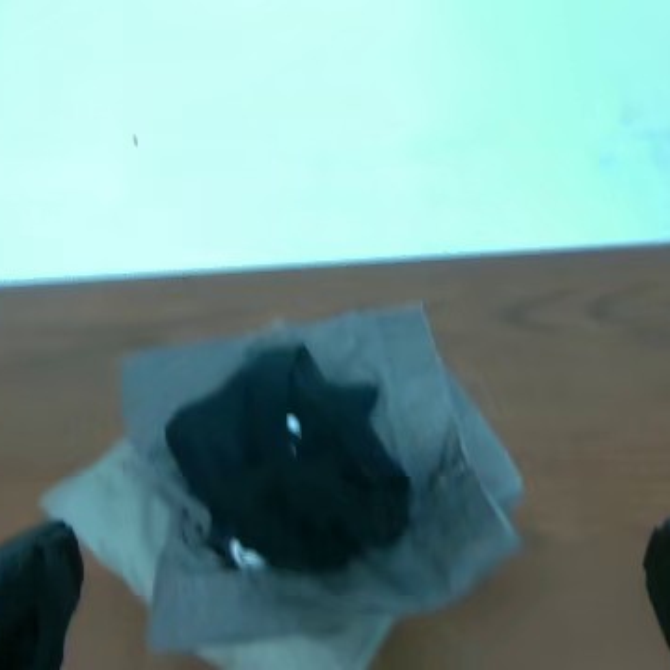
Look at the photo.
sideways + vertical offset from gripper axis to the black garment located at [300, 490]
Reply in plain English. To line the gripper up with the black garment located at [300, 490] in its own frame, it should move 0.043 meters to the left and 0.195 meters down.
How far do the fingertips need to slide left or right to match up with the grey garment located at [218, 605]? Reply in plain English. Lining my fingers up with the grey garment located at [218, 605] takes a sideways move of 0.092 meters to the left.
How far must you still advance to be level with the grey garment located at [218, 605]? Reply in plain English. The fingertips would come level with the grey garment located at [218, 605] after a forward move of 0.195 meters.
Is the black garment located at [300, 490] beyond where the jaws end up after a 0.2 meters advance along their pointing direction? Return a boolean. true
